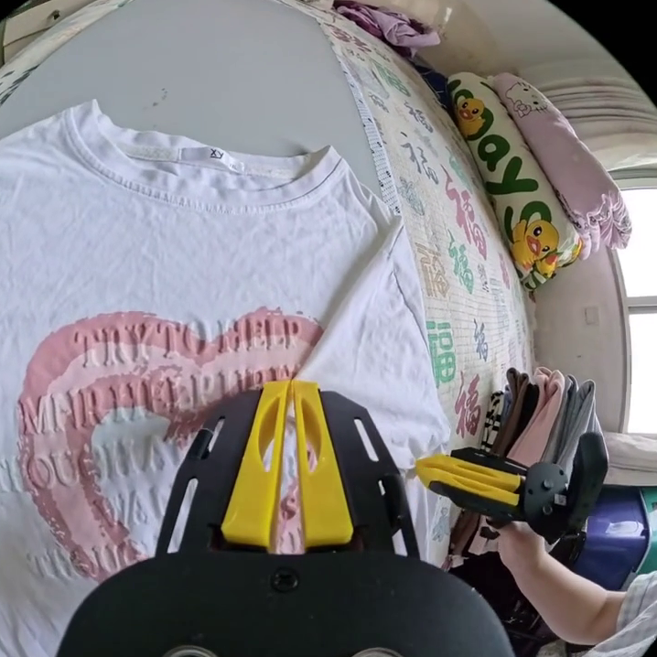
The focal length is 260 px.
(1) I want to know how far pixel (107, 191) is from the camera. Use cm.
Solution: It's 12.8 centimetres away.
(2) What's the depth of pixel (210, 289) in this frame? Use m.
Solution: The depth is 0.168 metres.
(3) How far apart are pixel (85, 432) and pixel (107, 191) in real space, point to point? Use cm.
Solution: I get 16.7 centimetres.
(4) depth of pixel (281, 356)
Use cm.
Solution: Close to 19.4 centimetres.
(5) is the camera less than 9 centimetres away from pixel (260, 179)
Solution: no
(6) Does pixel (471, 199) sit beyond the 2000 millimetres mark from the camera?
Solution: no
